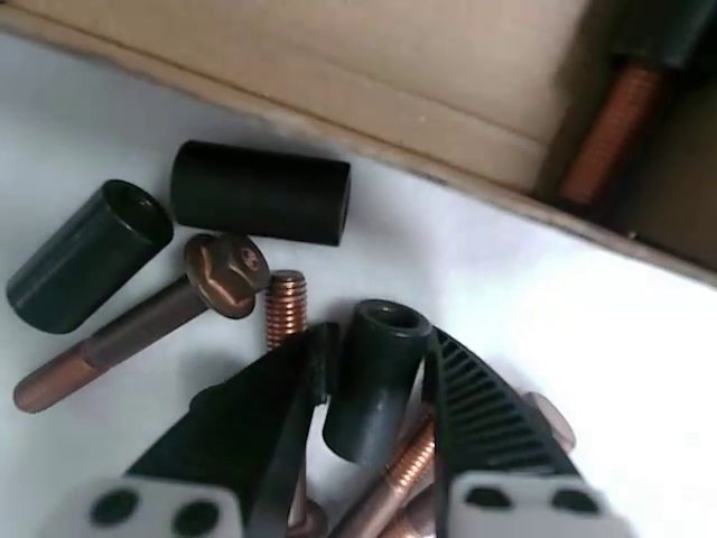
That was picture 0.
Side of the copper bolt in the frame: left.
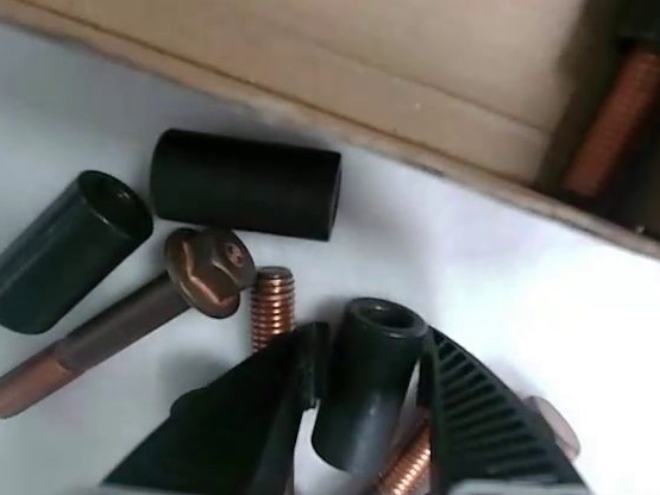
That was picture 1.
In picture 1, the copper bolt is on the left.
